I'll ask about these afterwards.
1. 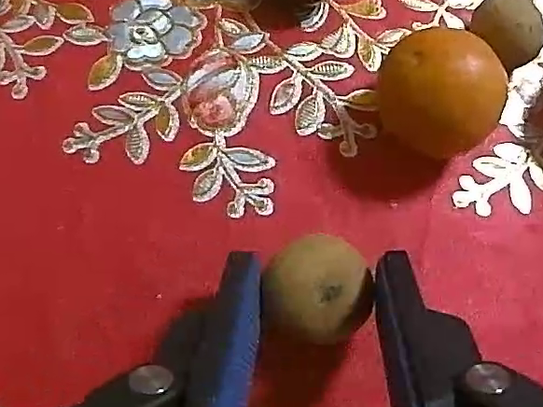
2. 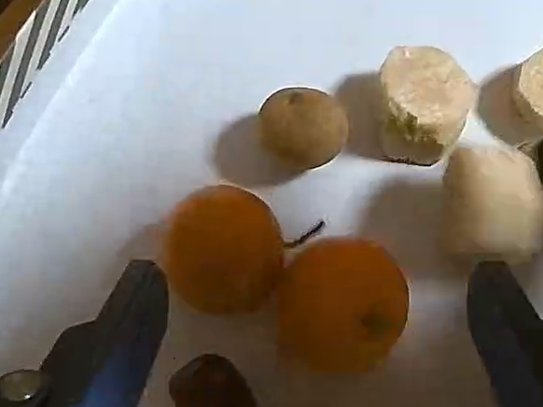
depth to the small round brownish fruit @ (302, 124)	16.0 centimetres.
